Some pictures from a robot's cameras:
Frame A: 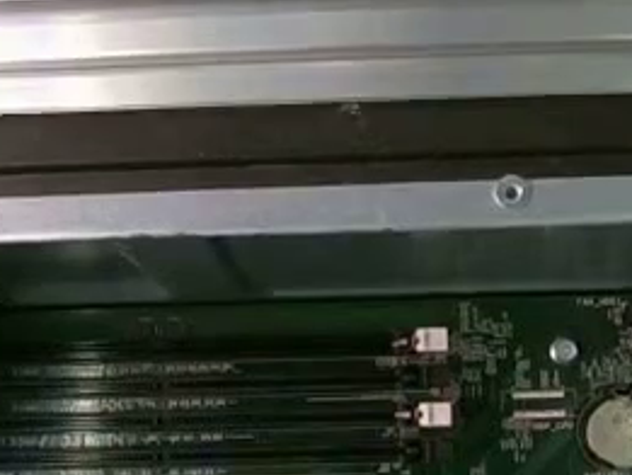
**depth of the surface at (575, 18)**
12.7 inches

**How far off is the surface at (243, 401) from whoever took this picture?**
10.9 inches

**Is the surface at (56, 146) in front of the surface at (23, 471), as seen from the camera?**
yes

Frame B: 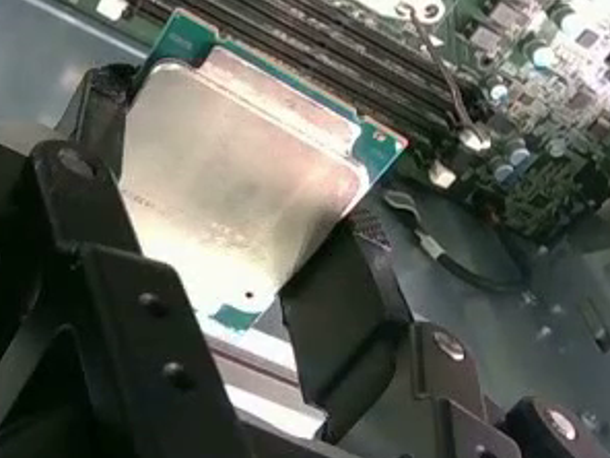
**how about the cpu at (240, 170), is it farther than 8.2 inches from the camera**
no

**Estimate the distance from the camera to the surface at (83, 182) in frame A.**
5.4 inches

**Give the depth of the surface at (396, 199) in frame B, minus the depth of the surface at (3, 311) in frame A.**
2.1 inches

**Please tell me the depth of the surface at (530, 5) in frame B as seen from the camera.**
12.4 inches

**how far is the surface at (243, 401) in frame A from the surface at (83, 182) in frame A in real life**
5.9 inches

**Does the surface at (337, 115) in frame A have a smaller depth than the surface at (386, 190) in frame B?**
yes

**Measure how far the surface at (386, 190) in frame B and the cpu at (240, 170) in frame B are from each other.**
7.9 inches

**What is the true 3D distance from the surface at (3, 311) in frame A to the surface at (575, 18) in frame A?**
8.1 inches

